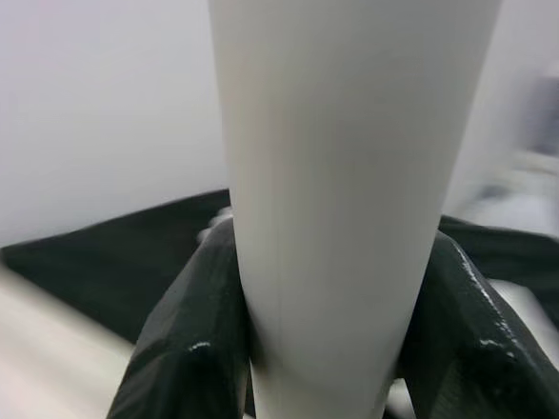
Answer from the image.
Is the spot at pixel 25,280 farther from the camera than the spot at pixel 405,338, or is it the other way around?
spot at pixel 25,280
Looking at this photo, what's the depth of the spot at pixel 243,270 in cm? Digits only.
6.4
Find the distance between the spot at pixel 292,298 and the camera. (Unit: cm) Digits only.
5.8
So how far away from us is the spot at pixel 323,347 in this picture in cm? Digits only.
6.1
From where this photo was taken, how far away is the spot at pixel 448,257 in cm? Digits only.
6.8
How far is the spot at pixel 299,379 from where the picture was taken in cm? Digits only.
6.7
